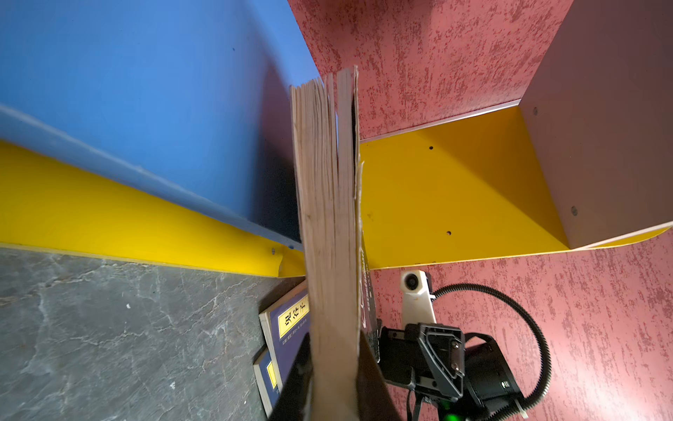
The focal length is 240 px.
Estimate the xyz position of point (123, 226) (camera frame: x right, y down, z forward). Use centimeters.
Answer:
(-15.9, 1.3, 17.9)

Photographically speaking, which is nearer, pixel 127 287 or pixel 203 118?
pixel 203 118

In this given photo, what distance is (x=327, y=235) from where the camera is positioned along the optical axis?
3.28 inches

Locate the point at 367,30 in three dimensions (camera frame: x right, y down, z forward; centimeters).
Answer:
(6.1, -29.7, 42.1)

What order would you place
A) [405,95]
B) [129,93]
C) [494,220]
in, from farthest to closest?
[405,95], [494,220], [129,93]

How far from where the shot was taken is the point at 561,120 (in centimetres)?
26.7

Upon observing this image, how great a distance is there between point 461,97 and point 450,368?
642 millimetres

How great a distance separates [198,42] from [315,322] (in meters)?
0.10

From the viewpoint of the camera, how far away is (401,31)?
42.8cm

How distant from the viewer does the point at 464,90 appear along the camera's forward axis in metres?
0.62

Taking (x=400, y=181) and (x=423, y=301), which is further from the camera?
(x=400, y=181)

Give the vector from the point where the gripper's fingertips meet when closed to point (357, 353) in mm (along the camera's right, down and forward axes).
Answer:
(8, -8, -19)

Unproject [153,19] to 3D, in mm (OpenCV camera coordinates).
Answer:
(-53, -52, 69)

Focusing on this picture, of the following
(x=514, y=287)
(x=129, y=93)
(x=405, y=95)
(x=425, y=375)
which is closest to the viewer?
(x=129, y=93)

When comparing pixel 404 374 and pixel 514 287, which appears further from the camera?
pixel 514 287

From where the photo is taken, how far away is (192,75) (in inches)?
3.18

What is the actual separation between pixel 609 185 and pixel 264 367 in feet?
1.39

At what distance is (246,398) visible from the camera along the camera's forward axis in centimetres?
29.2

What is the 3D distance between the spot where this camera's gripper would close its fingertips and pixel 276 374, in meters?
0.30

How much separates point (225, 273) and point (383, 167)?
0.891 feet

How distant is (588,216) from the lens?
24.9cm

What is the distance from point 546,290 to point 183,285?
2.821 ft

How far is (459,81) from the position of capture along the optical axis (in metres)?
0.58

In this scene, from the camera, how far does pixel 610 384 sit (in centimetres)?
58.9

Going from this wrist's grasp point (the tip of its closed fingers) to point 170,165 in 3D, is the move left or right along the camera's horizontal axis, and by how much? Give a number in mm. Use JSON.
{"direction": "left", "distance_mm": 46}

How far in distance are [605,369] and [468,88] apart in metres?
0.75

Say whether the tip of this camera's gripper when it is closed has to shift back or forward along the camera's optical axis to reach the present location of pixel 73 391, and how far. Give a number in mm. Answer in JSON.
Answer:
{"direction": "forward", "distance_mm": 56}
